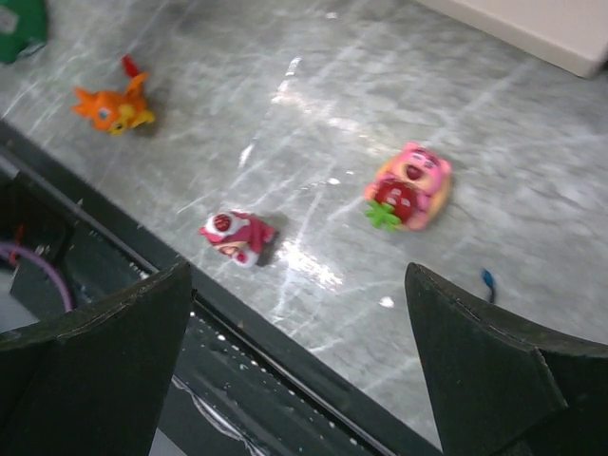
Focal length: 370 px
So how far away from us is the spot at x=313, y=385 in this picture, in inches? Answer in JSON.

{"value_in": 12.3}

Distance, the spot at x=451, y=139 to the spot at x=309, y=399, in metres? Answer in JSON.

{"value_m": 0.239}

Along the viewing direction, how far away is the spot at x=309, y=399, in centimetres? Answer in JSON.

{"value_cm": 31.3}

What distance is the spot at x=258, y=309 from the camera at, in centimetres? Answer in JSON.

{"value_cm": 33.0}

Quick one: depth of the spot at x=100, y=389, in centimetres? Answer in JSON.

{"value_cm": 8.6}

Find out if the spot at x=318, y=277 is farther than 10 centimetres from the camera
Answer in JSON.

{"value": true}

